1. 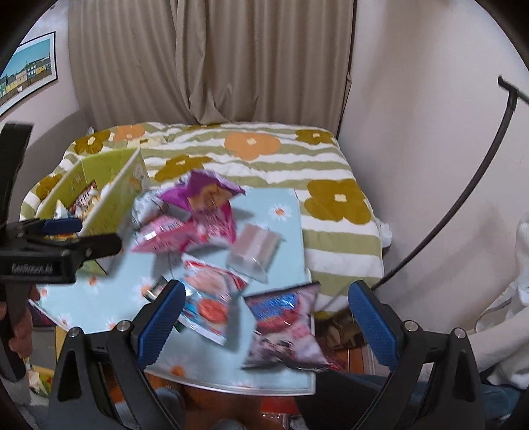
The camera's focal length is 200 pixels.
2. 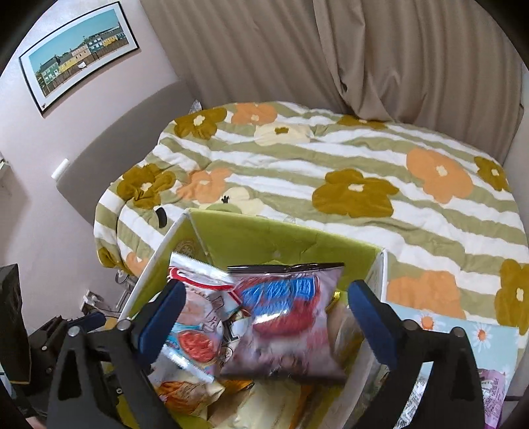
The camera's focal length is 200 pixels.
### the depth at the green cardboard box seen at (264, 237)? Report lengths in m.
0.234

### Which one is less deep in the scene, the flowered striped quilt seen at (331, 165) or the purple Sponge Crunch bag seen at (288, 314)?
purple Sponge Crunch bag

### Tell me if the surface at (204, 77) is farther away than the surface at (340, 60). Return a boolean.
True

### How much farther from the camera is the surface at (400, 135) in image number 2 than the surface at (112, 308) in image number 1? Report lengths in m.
0.389

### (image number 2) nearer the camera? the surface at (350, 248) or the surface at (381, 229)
surface at (350, 248)

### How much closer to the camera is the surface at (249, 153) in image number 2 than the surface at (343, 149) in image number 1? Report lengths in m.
0.416

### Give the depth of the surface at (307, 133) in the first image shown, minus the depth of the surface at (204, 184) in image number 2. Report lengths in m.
0.296

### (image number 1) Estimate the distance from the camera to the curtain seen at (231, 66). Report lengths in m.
1.014

